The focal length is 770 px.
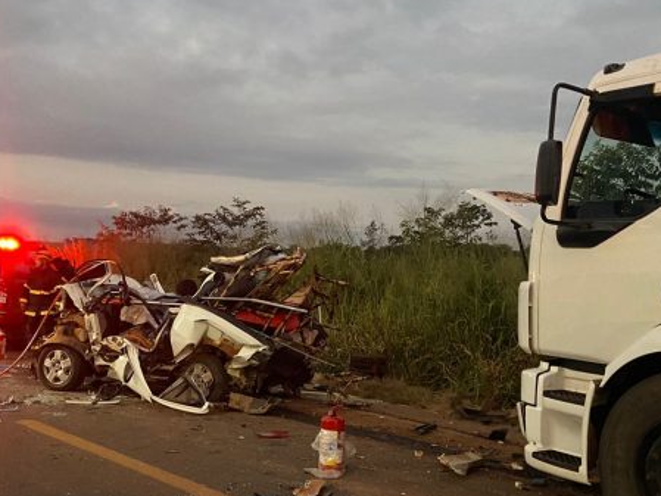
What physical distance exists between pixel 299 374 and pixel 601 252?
4.75 metres

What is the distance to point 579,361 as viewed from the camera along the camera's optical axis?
4919 mm

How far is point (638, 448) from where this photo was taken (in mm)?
4216

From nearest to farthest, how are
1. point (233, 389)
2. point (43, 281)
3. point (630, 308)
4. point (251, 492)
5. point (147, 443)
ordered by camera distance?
point (630, 308)
point (251, 492)
point (147, 443)
point (233, 389)
point (43, 281)

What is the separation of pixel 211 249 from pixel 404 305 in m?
10.1

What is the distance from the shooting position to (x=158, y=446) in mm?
6510

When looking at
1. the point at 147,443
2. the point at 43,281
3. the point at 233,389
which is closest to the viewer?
the point at 147,443

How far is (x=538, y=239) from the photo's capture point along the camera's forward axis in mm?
5126

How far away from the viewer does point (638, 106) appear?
469cm

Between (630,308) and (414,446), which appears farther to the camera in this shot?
(414,446)

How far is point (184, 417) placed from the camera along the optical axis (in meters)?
7.70

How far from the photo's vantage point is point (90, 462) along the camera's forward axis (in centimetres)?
593

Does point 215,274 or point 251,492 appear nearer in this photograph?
point 251,492

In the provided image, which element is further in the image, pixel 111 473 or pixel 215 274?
pixel 215 274

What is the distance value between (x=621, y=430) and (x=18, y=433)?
16.7ft

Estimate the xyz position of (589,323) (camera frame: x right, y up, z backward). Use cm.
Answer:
(158, -46, -472)

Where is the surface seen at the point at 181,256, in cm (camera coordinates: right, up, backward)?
(-386, -23, -1993)

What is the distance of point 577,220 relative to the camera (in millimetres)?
4829

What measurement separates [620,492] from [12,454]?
4.54m

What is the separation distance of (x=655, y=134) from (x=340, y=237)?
9.01 m

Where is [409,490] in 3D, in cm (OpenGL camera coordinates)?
(56, -172, -549)

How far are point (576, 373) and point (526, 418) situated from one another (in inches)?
17.0

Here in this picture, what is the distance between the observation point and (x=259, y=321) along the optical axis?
27.7 feet
